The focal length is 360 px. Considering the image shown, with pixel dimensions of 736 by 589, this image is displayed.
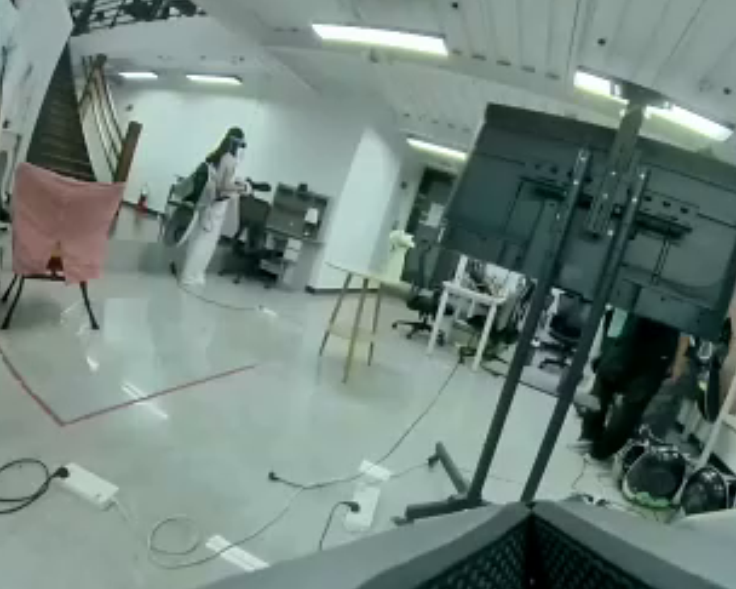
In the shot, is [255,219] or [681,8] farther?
[255,219]

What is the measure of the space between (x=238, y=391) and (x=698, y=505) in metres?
2.456

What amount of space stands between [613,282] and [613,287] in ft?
0.226

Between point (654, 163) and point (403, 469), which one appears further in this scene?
point (403, 469)

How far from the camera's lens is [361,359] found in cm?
303.5

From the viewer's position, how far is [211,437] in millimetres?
1542

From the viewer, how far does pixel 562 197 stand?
122.6 cm

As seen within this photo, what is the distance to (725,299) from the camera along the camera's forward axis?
2.778ft

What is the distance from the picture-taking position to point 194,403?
1781 millimetres

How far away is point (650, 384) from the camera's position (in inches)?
69.65

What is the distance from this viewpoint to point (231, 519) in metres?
1.112

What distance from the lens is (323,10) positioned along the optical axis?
3223 millimetres

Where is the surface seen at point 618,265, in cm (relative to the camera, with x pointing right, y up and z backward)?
(79.6, 11.2, -99.7)

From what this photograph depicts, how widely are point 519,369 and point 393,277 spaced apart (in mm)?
1477

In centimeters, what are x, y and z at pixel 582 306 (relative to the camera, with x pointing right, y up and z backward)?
(287.0, -13.4, -439.5)

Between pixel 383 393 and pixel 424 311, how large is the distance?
6.615 ft

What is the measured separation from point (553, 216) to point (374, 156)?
4478 millimetres

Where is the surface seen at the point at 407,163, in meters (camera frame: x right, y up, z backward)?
(0.532, 2.014, -5.619)

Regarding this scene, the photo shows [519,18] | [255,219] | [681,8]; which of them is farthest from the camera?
[255,219]

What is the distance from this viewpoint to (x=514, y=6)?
2.148 metres

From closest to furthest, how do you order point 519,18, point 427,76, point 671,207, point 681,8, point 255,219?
1. point 671,207
2. point 681,8
3. point 519,18
4. point 427,76
5. point 255,219

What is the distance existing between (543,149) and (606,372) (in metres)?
1.565

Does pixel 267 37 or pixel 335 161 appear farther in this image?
pixel 335 161
